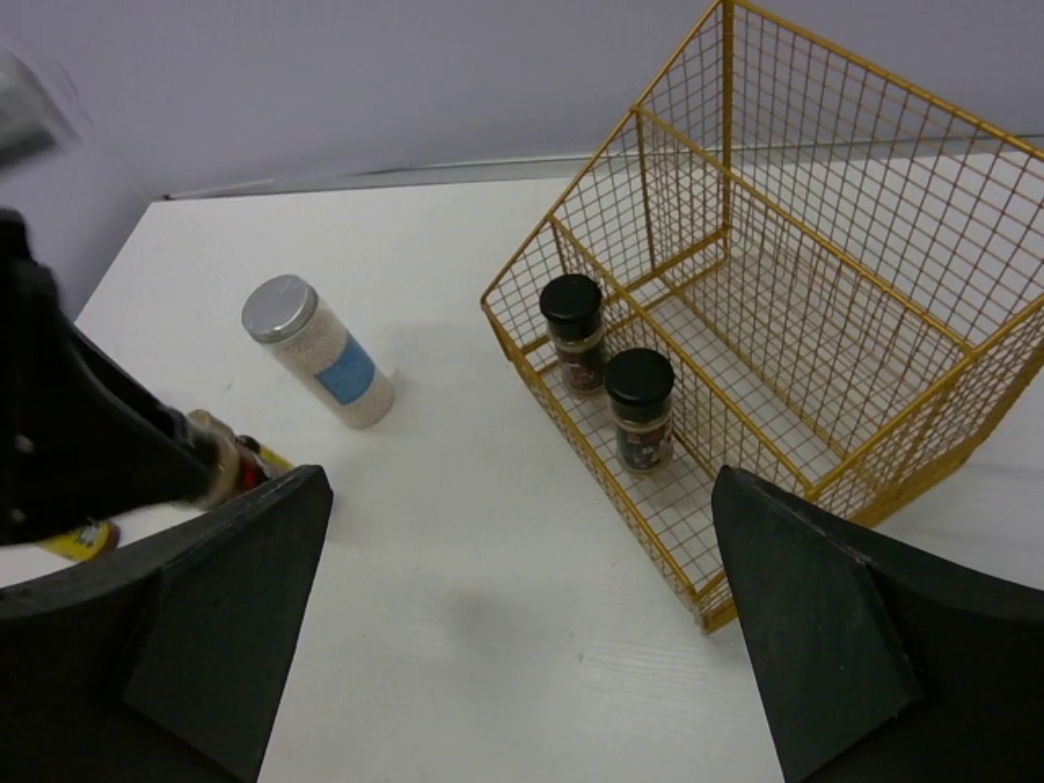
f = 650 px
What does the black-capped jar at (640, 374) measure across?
1.4 inches
